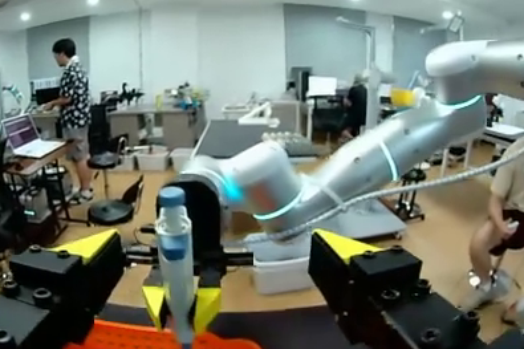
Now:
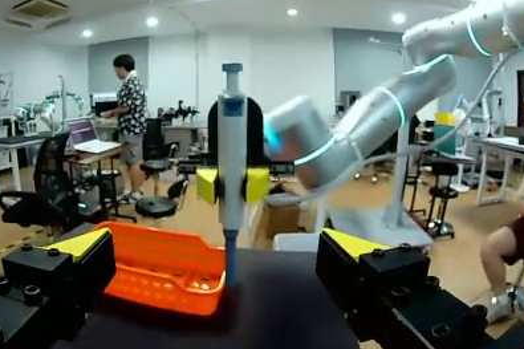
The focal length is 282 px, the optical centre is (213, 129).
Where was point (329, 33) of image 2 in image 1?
[280, 8]
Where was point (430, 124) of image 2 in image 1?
[386, 100]
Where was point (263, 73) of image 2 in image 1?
[210, 51]
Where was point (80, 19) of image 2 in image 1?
[17, 1]
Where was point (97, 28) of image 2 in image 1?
[35, 10]
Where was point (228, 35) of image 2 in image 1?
[174, 12]
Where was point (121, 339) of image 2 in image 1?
out of view
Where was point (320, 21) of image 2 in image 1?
out of view
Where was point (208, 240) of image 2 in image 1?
hidden
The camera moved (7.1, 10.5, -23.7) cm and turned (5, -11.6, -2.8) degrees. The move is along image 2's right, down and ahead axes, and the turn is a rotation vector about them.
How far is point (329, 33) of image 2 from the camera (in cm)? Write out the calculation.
In image 1: (280, 8)
Lens distortion: too large to triangulate
Depth ≈ 474.2 cm
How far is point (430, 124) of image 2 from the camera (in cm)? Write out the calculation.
In image 1: (386, 100)
Lens distortion: too large to triangulate
Depth ≈ 377.9 cm
